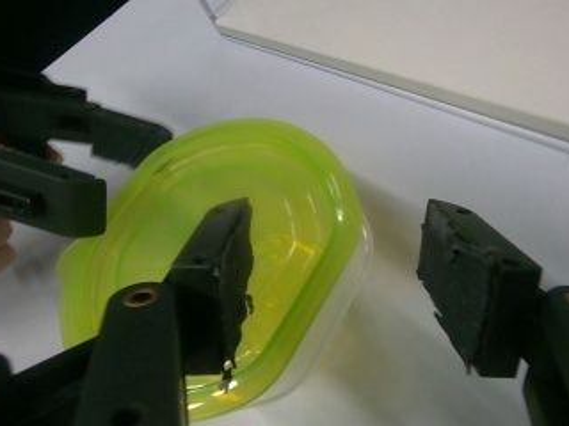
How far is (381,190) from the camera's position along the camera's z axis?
0.18 m

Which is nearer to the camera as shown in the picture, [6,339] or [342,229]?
[342,229]

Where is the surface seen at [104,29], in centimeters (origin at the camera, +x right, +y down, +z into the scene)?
(-20.1, -20.5, 43.6)

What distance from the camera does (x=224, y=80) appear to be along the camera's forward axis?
28.6cm

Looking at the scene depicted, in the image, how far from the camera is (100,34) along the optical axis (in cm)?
43.1

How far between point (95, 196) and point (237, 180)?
47mm

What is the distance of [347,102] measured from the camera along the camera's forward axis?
223mm

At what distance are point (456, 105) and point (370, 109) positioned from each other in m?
0.05

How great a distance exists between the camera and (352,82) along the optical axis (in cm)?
23.1

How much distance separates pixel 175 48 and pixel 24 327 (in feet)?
0.81

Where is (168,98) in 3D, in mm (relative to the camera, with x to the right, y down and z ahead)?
(-90, -89, 303)

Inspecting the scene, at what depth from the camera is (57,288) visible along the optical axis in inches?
9.31

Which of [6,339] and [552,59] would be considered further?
[6,339]

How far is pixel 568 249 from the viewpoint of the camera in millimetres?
138

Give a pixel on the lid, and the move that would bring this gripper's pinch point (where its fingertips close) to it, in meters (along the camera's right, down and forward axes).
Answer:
(278, 205), offset (-0.015, -0.009, 0.014)

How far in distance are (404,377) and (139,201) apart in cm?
11.8

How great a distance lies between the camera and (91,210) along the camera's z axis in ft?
0.41
